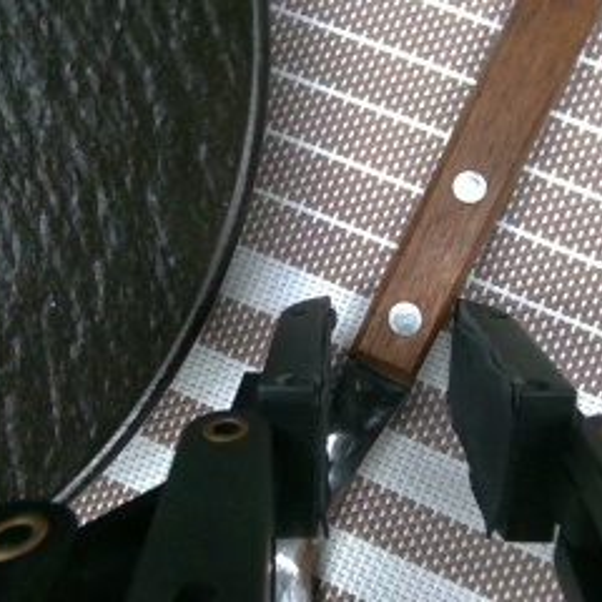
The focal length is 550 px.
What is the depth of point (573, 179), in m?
0.113
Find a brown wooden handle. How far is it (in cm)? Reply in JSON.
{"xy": [528, 68], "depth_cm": 9.0}
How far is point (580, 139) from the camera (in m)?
0.114
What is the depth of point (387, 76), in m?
0.118
